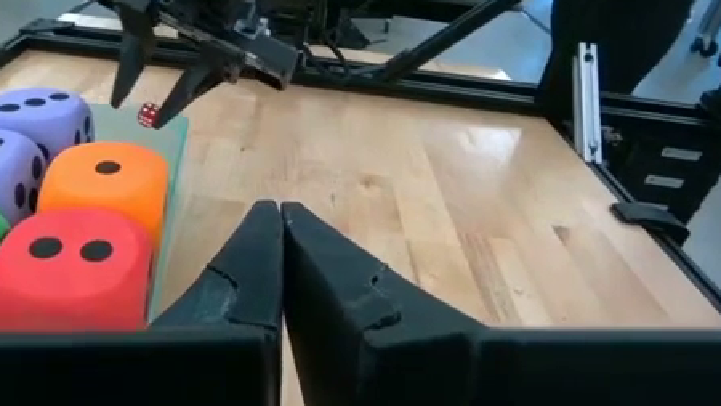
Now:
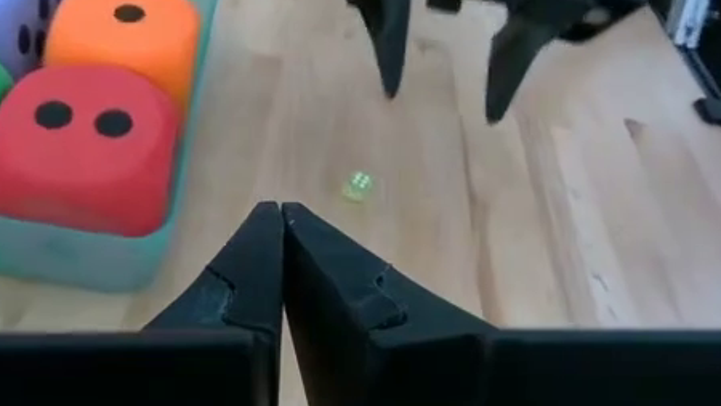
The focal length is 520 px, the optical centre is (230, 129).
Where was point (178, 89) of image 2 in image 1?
[151, 221]
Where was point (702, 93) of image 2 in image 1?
[616, 199]
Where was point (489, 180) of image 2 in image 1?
[439, 289]
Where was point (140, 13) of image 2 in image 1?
[117, 166]
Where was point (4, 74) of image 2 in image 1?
[3, 222]
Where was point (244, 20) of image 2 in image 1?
[209, 173]
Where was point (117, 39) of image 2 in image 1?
[99, 187]
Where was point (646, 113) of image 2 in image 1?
[571, 219]
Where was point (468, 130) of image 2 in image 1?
[415, 250]
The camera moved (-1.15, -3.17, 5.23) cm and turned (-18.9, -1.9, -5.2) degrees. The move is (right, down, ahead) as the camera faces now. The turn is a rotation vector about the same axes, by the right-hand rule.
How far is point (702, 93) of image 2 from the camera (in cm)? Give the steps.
Match in image 1: (616, 199)
Lens distortion: too large to triangulate
Depth by eye ~ 45.4 cm
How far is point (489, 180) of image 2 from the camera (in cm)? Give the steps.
Match in image 1: (439, 289)
Lens distortion: small
Corrected for the turn = (439, 289) rotated by (18.9, 1.9, 5.2) degrees = (441, 132)
Parallax in x = 441 - 489 = -48 px
Pixels from centre = 441 - 230 = 211 px
Depth = (focal length * move right - pixels from centre * move ahead) / parallax = (520 * (-1.15) - 211 * 5.23) / (-48) = (-598 - 1103.53) / (-48) = -1701.53 / (-48) = 35.4 cm
